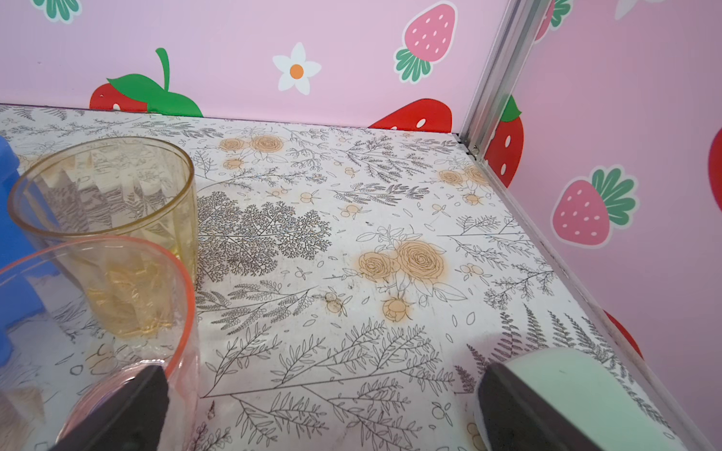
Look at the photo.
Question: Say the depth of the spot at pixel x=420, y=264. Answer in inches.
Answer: Approx. 11.2 inches.

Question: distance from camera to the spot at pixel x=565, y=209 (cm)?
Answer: Approx. 38.4 centimeters.

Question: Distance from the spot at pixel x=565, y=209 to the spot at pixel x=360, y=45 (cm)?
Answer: Approx. 30.4 centimeters.

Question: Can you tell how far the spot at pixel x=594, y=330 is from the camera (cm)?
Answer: Approx. 27.1 centimeters.

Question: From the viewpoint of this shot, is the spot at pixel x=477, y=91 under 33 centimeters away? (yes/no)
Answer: No.

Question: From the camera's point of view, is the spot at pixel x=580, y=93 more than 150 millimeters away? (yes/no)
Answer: Yes.

